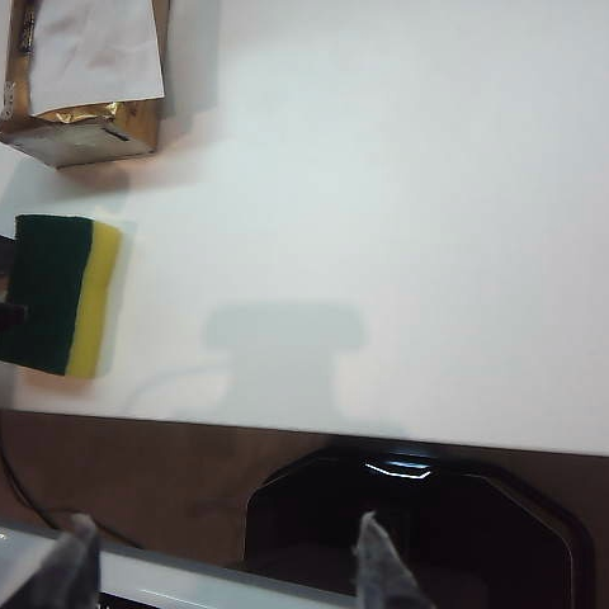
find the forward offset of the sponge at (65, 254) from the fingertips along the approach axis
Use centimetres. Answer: 27.5
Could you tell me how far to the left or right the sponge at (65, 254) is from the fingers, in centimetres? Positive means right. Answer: -14.1
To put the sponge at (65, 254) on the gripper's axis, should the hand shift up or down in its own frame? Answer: down
